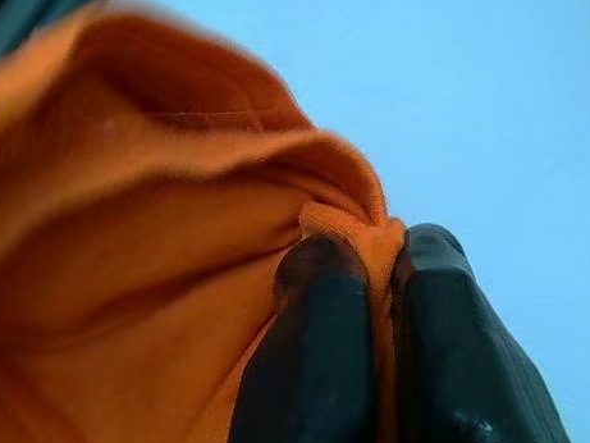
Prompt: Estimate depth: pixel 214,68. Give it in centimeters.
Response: about 9cm

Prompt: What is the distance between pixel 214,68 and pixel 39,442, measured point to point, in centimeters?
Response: about 8cm

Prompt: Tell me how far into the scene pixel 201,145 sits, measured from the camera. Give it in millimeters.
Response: about 92mm

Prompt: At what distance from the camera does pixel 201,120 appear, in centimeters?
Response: about 10cm

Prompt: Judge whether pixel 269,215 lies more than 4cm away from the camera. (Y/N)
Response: Y

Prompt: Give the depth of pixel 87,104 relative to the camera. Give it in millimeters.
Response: about 89mm

